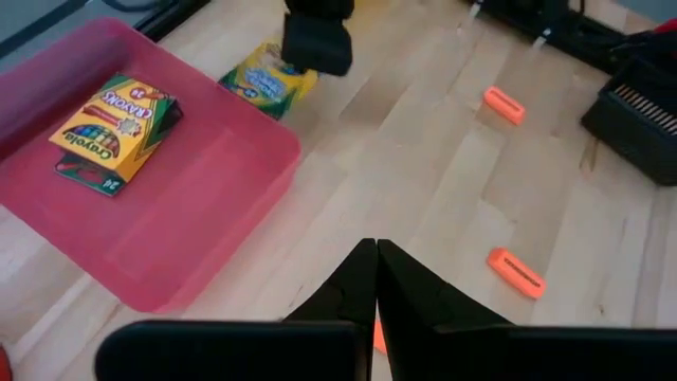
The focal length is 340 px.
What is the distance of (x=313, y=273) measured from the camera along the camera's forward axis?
0.327 metres

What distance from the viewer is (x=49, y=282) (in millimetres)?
295

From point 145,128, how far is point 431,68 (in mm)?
353

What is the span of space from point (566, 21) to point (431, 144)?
0.311 meters

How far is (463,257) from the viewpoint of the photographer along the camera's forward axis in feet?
1.158

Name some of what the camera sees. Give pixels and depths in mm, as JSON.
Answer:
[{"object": "crayon box", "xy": [112, 129], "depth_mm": 328}]

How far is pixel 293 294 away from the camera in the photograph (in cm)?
31.7

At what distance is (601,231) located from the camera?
0.387 m

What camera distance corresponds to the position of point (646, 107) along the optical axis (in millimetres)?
449

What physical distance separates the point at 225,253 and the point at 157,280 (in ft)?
0.228

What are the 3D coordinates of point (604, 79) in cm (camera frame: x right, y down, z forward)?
(38.4, -16.7, 49.5)

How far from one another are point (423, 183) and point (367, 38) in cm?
22.5

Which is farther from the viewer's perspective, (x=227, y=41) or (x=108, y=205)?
(x=227, y=41)

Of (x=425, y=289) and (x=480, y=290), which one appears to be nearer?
(x=425, y=289)

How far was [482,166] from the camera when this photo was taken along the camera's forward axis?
0.404 meters

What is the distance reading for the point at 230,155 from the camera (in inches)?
14.43

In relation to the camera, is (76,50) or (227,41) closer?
(76,50)

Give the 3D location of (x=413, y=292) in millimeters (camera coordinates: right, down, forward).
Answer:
(14, 20, 69)
